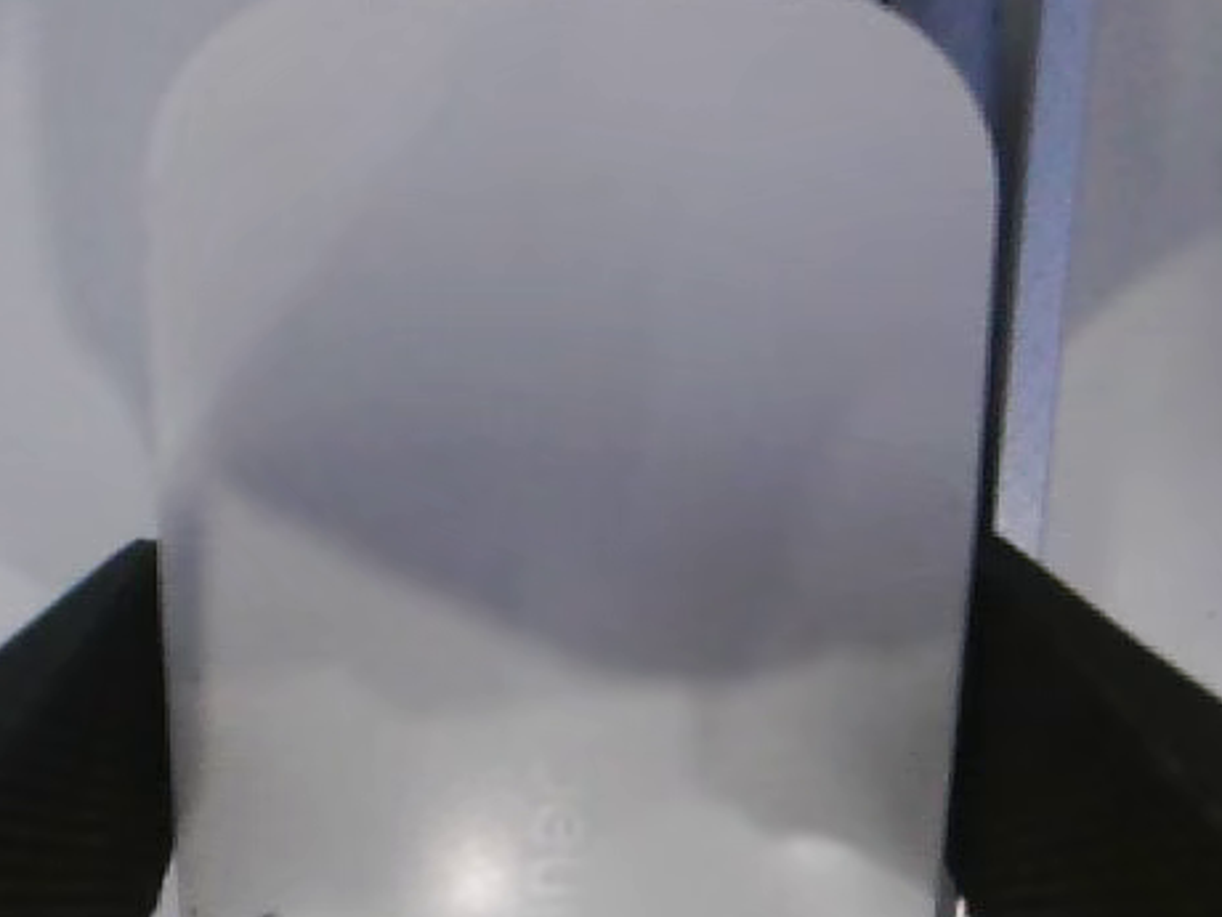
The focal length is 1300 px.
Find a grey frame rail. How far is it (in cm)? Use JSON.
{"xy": [1058, 152], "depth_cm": 12.7}
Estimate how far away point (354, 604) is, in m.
0.10
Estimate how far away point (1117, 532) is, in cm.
14.2
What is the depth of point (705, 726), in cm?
10.4
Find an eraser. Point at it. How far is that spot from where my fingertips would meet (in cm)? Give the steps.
Where the fingertips would meet: at (554, 616), depth ≈ 12.1 cm
Eraser: at (561, 365), depth ≈ 9.8 cm
Forward = object depth - fingertip depth = 9.8 - 12.1 = -2.3 cm
Right of the fingertips ≈ 0.1 cm
Down from the fingertips ≈ -2.4 cm
Straight-line distance = √(forward² + right² + down²) = √((-2.3)² + 0.1² + (-2.4)²) = 3.3 cm
